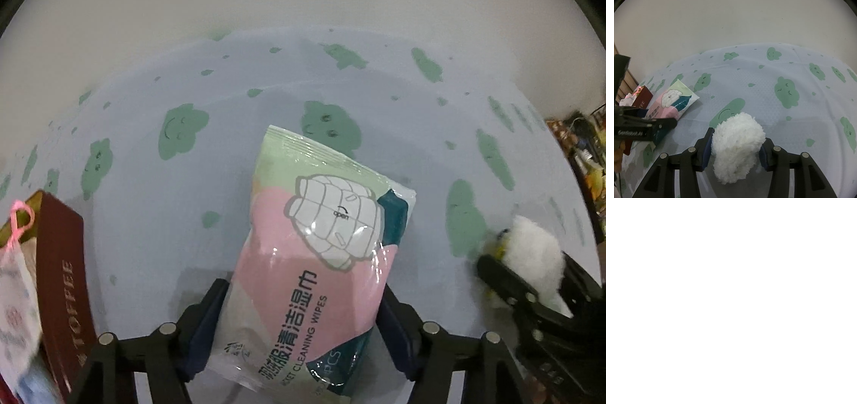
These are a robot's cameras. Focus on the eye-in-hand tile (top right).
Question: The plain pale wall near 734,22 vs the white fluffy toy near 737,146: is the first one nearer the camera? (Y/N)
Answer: N

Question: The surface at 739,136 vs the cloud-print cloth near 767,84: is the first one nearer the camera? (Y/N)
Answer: Y

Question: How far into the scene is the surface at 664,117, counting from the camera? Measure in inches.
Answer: 4.9 in

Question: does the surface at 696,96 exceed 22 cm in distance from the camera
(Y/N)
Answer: N

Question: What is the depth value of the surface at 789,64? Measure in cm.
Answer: 18.5 cm

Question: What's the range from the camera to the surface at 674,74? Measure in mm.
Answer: 284 mm

